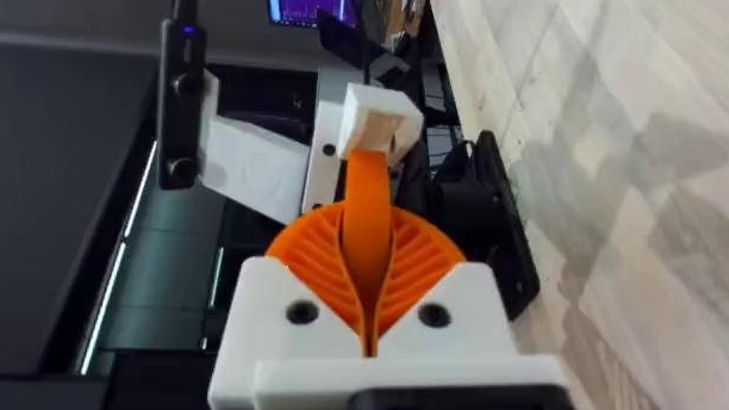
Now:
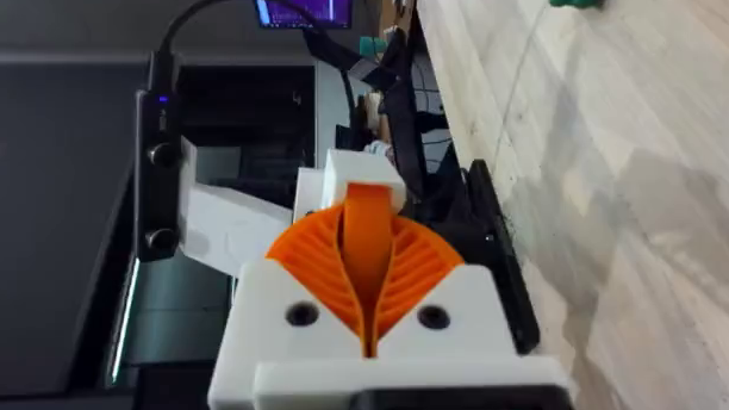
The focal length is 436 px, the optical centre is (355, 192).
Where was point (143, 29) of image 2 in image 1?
[151, 20]
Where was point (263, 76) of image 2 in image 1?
[266, 78]
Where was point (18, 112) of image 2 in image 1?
[16, 91]
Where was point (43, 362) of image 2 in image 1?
[15, 344]
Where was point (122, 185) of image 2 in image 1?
[114, 171]
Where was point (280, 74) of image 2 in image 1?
[283, 77]
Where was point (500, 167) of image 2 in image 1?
[509, 134]
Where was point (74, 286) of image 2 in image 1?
[55, 269]
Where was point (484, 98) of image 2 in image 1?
[496, 72]
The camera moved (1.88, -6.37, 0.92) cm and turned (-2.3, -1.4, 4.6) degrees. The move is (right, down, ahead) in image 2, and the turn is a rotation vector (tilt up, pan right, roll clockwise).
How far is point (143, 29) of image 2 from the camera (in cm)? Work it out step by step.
Match in image 1: (151, 20)
Lens distortion: small
With the camera's turn undone = (151, 20) rotated by (2.3, 1.4, -4.6) degrees = (147, 18)
Parallax in y = 18 - 29 = -11 px
Pixels from centre = 18 - 192 = -174 px
Depth = (focal length * move down - pixels from centre * move ahead) / parallax = (436 * (-6.37) - (-174) * 0.92) / (-11) = (-2777.32 - (-160.08)) / (-11) = -2617.24 / (-11) = 237.9 cm
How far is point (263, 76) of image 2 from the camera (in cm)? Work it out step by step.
Match in image 1: (266, 78)
Lens distortion: small
With the camera's turn undone = (266, 78) rotated by (2.3, 1.4, -4.6) degrees = (267, 67)
Parallax in y = 67 - 76 = -9 px, too small to triangulate
Estimated depth: about 266.6 cm
